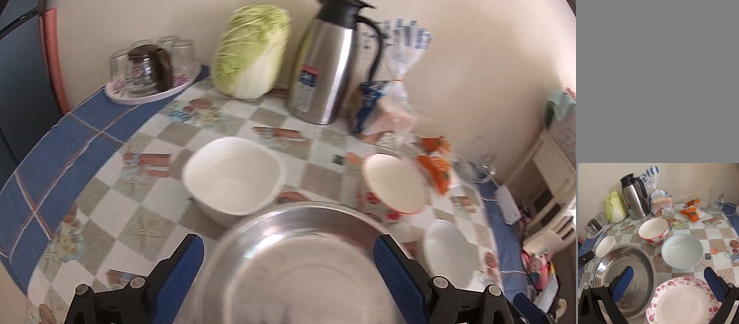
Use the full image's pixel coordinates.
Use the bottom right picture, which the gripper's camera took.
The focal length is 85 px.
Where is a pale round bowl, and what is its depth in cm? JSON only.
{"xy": [682, 251], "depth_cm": 26.0}
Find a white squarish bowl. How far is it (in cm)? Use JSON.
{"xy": [605, 246], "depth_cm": 32.6}
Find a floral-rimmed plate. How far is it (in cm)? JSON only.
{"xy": [683, 300], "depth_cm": 18.1}
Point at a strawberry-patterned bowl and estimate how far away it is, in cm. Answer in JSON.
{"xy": [654, 231], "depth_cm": 35.8}
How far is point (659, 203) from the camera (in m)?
0.375
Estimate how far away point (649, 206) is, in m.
0.402
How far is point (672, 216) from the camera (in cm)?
42.8
